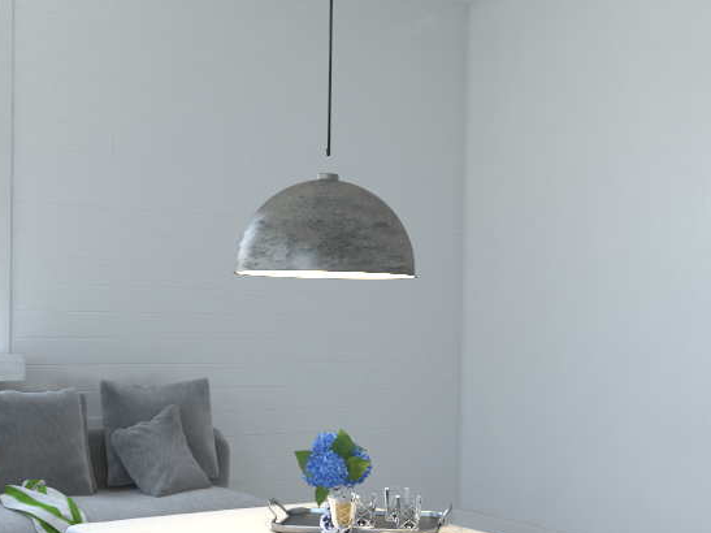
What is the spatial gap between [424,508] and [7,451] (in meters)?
3.11

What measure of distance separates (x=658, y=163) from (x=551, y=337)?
1341 millimetres

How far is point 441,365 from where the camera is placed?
7.94 m

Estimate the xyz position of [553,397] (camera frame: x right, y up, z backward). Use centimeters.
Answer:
(124, -82, -716)

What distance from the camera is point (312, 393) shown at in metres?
7.39

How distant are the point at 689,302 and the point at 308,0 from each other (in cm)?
308

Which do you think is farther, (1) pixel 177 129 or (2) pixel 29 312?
(1) pixel 177 129

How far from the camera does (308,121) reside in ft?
24.4

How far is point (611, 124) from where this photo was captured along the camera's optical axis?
22.4 feet

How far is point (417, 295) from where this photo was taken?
25.8 feet

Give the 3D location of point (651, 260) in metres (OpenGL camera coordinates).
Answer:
(1.70, 0.04, -6.51)

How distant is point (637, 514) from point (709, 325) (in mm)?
1212

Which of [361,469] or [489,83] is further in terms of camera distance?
[489,83]

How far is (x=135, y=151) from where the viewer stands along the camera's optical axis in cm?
683

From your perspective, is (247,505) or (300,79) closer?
(247,505)

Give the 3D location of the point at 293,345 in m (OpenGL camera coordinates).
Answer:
(-0.39, -0.50, -7.33)

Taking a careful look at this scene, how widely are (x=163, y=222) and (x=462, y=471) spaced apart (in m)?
2.70

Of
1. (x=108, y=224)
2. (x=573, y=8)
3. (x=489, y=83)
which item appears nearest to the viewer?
(x=108, y=224)

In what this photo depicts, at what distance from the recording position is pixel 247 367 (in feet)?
23.5

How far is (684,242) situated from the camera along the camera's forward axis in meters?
6.30

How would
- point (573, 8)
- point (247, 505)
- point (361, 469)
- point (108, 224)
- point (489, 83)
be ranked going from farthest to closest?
point (489, 83)
point (573, 8)
point (108, 224)
point (247, 505)
point (361, 469)

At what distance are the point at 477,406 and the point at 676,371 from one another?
1.83 metres

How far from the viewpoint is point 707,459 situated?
19.9 feet
